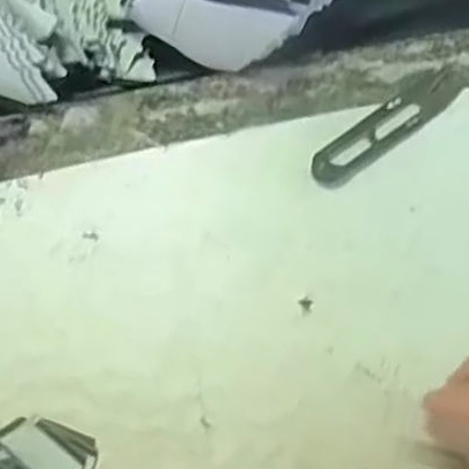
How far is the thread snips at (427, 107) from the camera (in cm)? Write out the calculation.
Edge pixels: (314, 179), (458, 74)
Real span ≈ 10.0 cm
Span in pixels = √((458 − 314)² + (179 − 74)²) = 178 px
Focal length ≈ 770 px
Depth = focal length × real span / span in pixels = 770 × 10.0 / 178 = 43.3 cm
